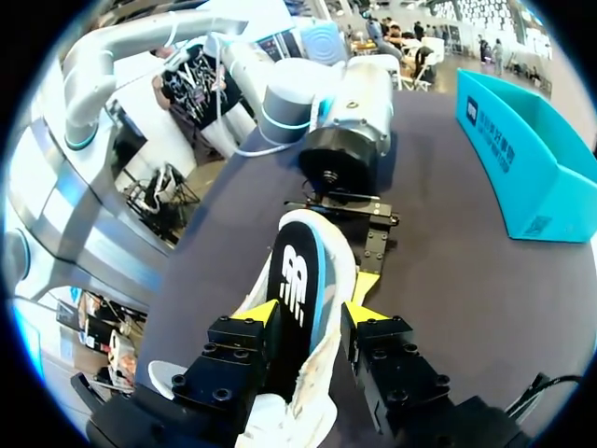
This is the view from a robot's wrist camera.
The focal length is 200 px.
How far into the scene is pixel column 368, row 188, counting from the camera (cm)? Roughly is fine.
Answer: About 19 centimeters from the camera.
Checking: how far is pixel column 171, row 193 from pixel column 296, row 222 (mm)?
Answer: About 2075 millimeters.
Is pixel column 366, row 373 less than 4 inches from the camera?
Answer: Yes.
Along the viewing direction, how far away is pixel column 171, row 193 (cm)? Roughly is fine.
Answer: Close to 161 centimeters.
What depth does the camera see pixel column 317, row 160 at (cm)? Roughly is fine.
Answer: I'd say 17 centimeters.
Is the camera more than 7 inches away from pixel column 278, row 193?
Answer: Yes.
